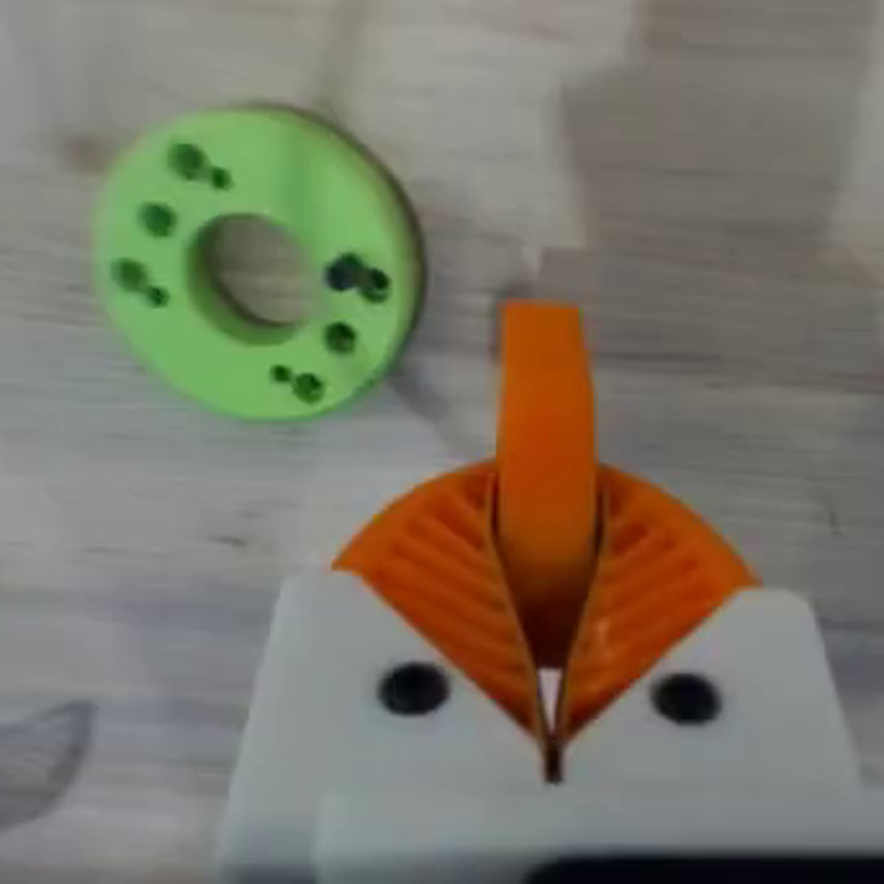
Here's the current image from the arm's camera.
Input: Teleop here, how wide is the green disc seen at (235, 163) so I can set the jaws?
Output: 91 millimetres
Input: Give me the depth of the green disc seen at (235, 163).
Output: 248 millimetres
